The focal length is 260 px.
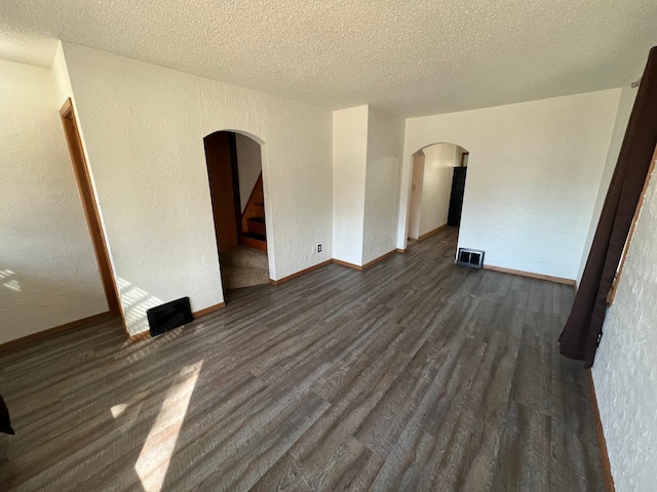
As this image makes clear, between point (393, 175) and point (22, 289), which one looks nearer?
point (22, 289)

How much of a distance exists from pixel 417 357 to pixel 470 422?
0.62 m

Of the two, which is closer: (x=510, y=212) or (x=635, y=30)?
(x=635, y=30)

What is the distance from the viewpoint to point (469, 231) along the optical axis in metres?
4.28

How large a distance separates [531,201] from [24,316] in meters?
6.03

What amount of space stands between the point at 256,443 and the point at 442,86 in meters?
3.62

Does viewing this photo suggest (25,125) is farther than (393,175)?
No

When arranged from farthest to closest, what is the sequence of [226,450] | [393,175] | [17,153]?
1. [393,175]
2. [17,153]
3. [226,450]

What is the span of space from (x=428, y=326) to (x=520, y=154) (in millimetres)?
2910

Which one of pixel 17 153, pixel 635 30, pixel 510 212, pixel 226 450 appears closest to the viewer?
pixel 226 450

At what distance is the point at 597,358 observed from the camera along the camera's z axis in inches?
71.7

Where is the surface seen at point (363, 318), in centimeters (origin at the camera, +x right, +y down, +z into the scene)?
(39, 79, 280)

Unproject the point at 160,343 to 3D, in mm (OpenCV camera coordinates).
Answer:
(-1576, 921, 2412)

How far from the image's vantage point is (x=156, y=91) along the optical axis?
2.26m

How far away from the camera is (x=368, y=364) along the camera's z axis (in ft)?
6.95

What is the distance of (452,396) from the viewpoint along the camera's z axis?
1.81 meters

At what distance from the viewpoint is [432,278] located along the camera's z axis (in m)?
3.84

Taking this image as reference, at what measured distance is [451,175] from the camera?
7.18 meters

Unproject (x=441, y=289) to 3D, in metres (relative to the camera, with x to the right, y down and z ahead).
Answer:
(1.53, 0.59, 3.47)

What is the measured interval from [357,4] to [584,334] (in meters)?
2.75

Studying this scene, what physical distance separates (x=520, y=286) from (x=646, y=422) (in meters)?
2.86

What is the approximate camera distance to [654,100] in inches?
61.0

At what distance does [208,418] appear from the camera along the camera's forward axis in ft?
5.44
